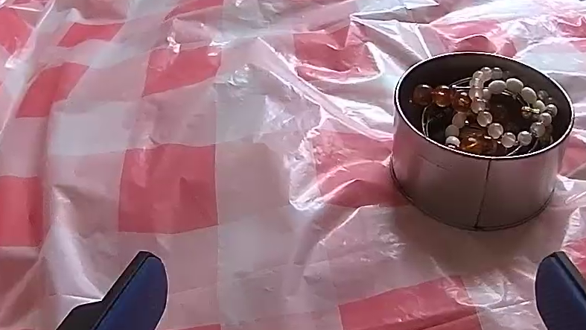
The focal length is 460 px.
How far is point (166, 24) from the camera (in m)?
0.361
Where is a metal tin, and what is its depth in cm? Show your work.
Pixel: (481, 179)
Edge pixels: (394, 134), (564, 148)
Apparent span = √((564 - 394)² + (148 - 134)²) = 171 px
Actual span ≈ 8.4 cm
Distance = focal length · actual span / apparent span = 460 · 8.4 / 171 = 22.6 cm
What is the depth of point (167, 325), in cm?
19.5
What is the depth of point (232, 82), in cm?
29.7
